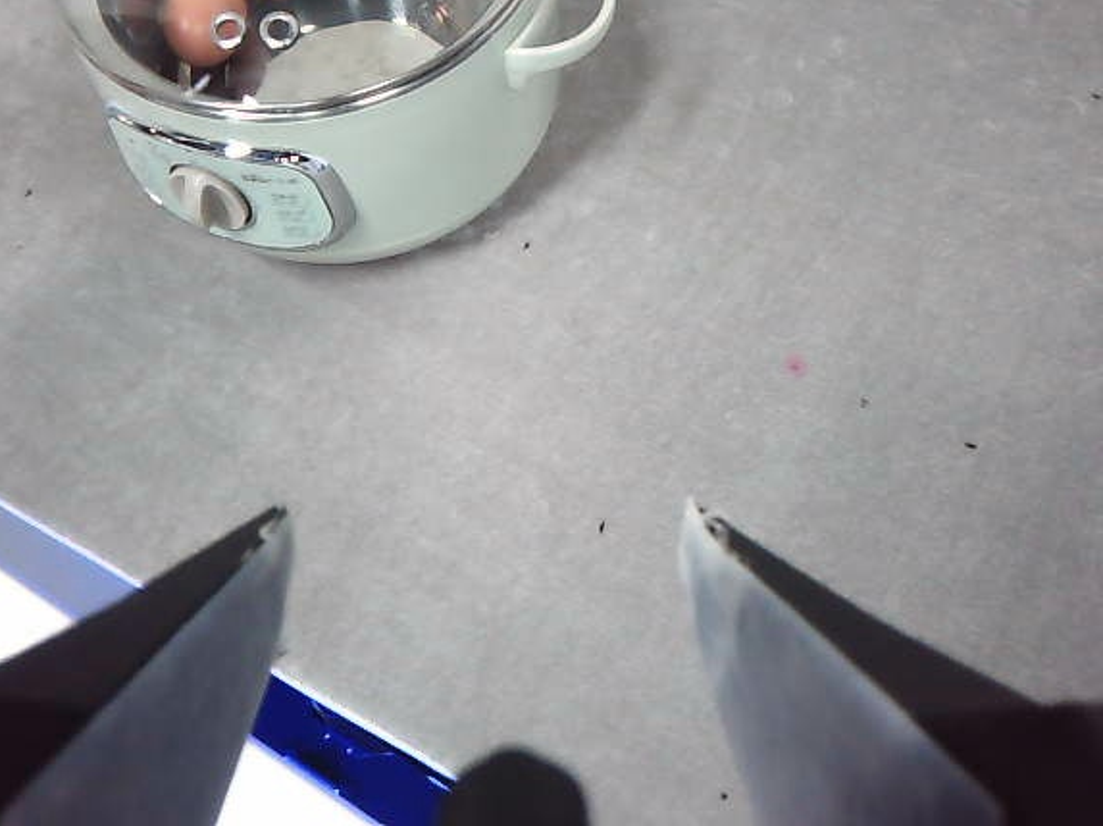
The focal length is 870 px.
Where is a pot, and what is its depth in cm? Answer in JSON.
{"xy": [333, 112], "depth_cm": 36.8}
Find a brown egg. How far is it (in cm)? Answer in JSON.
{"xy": [201, 4], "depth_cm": 45.5}
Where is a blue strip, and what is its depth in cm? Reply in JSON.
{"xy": [326, 742], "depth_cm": 38.6}
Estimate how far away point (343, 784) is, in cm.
38.0
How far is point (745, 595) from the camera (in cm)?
10.8
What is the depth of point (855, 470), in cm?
42.2
